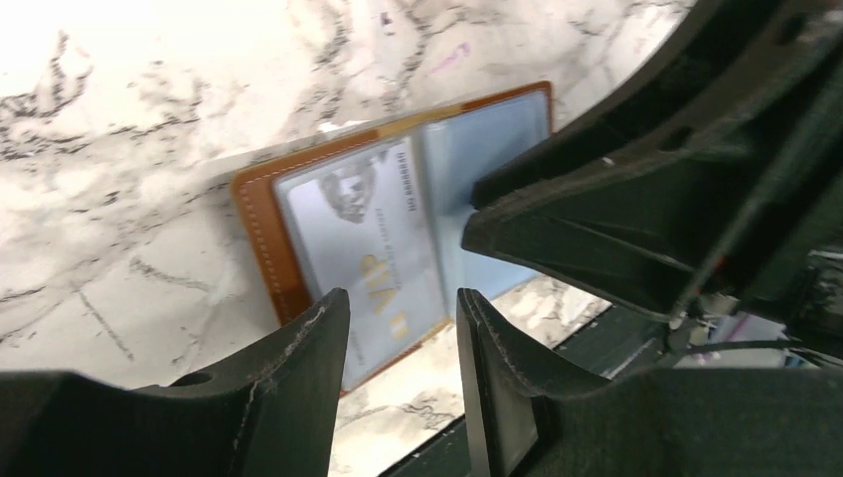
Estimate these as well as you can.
Q1. To center the gripper on the card holder @ (314,223), go left or right?
A1. left

Q2. Left/right offset of the silvery-white card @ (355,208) with respect to the end effector? (Unit: millimetres) A rough figure will do. Number only. Positive means right.
A2. -19

Q3. Forward gap along the approach axis between gripper tips and the card holder @ (314,223)? (Unit: millimetres) A rough figure will do. Number only.
A3. 23

Q4. Tell me the along-axis distance from the gripper's tips to the silvery-white card. (Unit: millimetres) A rough figure will do. Number only.
A4. 33

